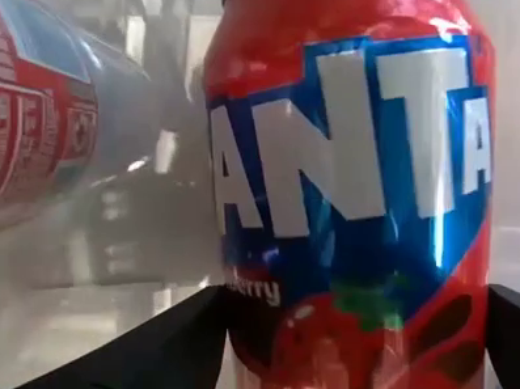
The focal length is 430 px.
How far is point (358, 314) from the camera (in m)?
0.08
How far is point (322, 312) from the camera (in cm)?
7.8
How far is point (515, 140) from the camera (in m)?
0.15
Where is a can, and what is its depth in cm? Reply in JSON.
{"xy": [350, 77], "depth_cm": 7.0}
